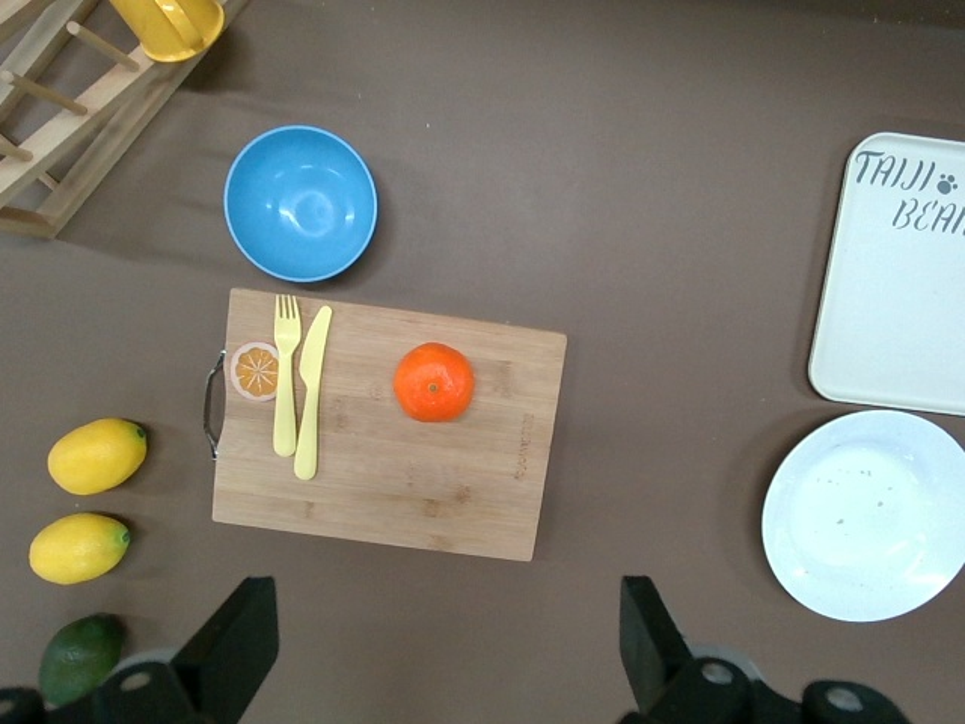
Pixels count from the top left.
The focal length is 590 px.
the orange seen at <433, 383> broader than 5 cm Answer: yes
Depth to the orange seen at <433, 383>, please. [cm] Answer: 51.8 cm
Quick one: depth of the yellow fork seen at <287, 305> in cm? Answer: 56.2 cm
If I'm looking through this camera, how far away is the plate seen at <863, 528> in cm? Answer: 61.5 cm
